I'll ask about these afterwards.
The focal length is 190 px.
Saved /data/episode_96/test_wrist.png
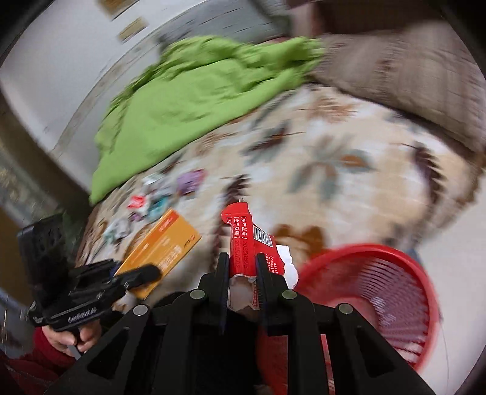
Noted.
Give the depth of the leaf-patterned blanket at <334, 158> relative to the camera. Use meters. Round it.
0.28 m
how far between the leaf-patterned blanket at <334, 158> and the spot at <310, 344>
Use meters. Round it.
0.30 m
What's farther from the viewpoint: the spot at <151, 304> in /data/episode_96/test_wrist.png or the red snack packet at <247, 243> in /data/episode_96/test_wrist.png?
the spot at <151, 304> in /data/episode_96/test_wrist.png
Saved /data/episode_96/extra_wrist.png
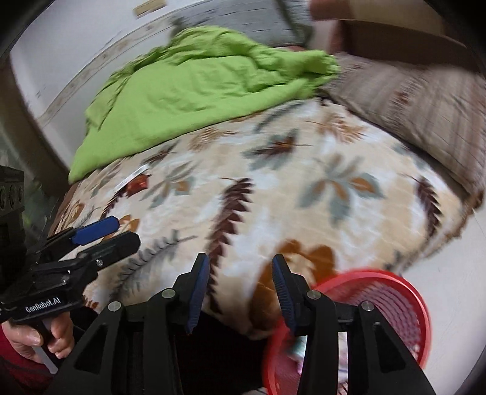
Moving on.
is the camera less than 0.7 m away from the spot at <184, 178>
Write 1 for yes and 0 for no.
1
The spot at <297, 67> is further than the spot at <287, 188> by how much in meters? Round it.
0.17 m
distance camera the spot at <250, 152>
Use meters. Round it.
0.41 m
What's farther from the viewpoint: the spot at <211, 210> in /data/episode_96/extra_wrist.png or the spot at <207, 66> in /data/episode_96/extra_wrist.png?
the spot at <207, 66> in /data/episode_96/extra_wrist.png
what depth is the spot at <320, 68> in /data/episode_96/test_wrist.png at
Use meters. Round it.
0.44 m
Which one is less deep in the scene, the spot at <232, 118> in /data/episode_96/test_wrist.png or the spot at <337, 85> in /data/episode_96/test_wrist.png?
the spot at <337, 85> in /data/episode_96/test_wrist.png
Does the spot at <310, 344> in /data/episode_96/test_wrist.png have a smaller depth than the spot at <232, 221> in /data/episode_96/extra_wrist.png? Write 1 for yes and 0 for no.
1
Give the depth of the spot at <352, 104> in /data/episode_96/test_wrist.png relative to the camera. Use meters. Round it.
0.35 m
